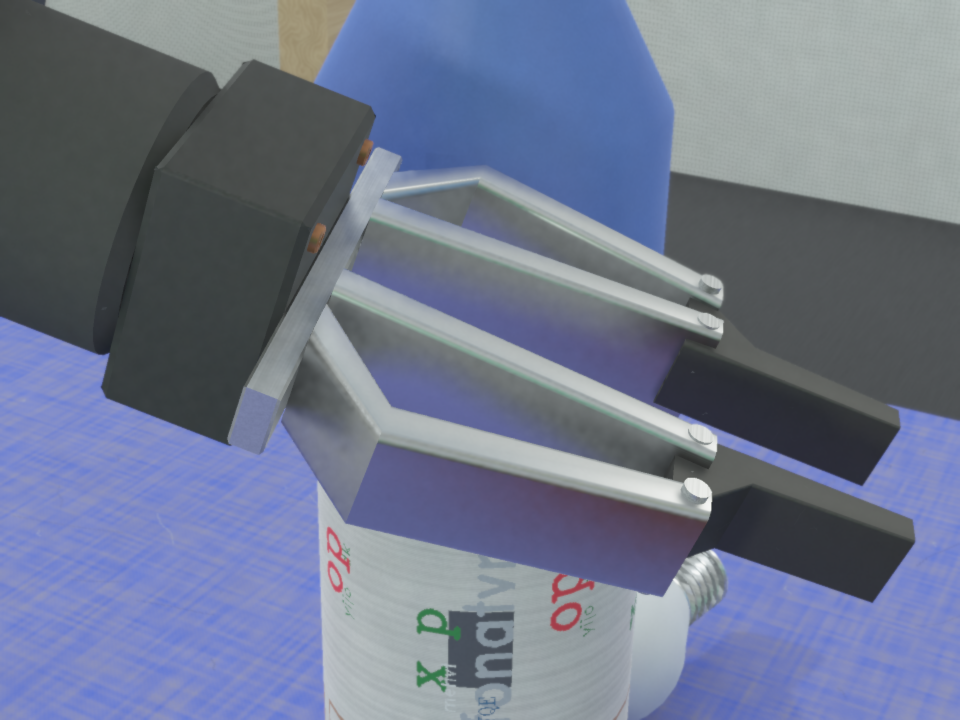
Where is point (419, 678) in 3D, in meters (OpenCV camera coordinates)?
(-0.015, 0.081, 0.373)

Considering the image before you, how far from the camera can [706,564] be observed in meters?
0.526

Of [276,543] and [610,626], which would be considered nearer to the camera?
[610,626]

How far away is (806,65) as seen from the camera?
9.689 feet

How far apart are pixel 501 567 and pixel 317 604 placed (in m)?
0.221

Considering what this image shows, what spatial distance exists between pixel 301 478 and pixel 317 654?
129 millimetres

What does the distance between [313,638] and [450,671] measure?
183 millimetres

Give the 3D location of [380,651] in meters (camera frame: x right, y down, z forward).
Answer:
(-0.026, 0.075, 0.376)

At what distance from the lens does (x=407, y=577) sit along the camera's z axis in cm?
36.2

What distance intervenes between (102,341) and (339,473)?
5.3cm

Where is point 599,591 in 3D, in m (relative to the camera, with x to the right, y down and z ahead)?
(0.030, 0.059, 0.373)

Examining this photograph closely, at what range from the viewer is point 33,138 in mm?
233

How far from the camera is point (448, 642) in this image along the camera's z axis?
1.201ft

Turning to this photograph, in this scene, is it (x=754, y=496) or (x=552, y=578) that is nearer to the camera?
(x=754, y=496)

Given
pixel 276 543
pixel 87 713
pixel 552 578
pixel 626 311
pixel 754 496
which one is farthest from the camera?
pixel 276 543

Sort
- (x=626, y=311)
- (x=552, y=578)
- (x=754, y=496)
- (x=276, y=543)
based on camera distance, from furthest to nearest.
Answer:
(x=276, y=543) → (x=552, y=578) → (x=626, y=311) → (x=754, y=496)

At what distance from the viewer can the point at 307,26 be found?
2998 mm

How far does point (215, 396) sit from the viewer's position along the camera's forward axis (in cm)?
24.9

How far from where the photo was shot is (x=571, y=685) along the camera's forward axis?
1.246 feet

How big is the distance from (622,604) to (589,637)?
15 millimetres

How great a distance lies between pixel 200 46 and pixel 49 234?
3621 mm

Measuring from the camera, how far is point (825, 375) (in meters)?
2.272

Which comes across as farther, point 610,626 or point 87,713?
point 87,713
